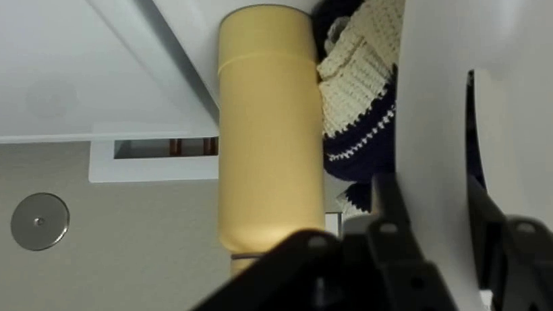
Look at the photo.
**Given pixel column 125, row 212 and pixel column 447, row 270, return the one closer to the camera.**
pixel column 447, row 270

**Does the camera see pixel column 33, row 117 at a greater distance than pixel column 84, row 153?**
no

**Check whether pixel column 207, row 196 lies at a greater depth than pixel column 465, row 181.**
yes

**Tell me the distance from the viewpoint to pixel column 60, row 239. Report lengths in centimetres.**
90.2 cm

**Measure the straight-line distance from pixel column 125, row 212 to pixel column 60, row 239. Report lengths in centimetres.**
11.7 cm

